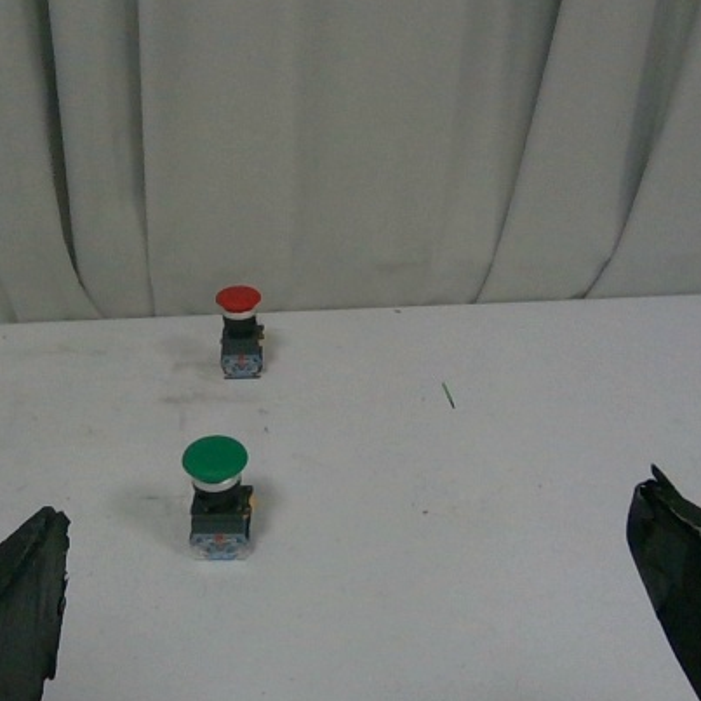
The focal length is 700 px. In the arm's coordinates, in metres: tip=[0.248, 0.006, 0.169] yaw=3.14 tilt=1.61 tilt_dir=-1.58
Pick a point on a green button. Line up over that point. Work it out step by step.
Green button: pixel (213, 458)
Spot straight below the gripper: below the image
Error right in the image ≈ -0.043 m
Error up in the image ≈ 0.250 m
Image right, in the arm's axes = (cos(yaw), sin(yaw)) = (cos(3.14), sin(3.14)) = (-1.000, 0.002)
Image up, in the arm's axes = (-sin(yaw), cos(yaw)) = (-0.002, -1.000)
Move = error right × image right + error up × image up = -0.043 × (-1.000, 0.002) + 0.250 × (-0.002, -1.000) = (0.042, -0.250) m
Goal = tip + move = (0.248, 0.006) + (0.042, -0.250) = (0.290, -0.244) m
Length of the move = √(0.042² + (-0.250)²) = 0.254 m
Lined up already (within 0.02 m)? 0.254 ≥ 0.02, so no
